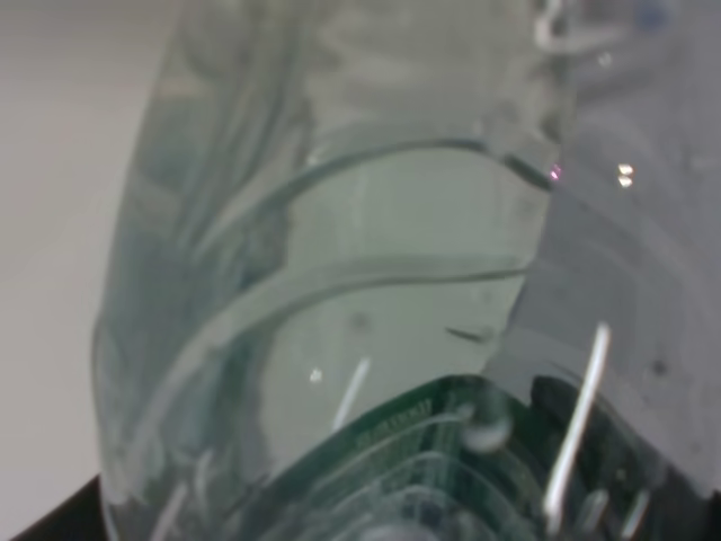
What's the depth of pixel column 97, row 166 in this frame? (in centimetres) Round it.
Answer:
approximately 18 centimetres
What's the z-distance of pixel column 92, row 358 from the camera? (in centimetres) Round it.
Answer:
approximately 22 centimetres
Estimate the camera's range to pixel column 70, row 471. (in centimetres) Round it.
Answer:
approximately 25 centimetres
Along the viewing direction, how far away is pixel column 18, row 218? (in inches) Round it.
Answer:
approximately 7 inches
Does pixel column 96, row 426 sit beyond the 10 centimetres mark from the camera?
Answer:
yes
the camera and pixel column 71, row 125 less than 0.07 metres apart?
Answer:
no
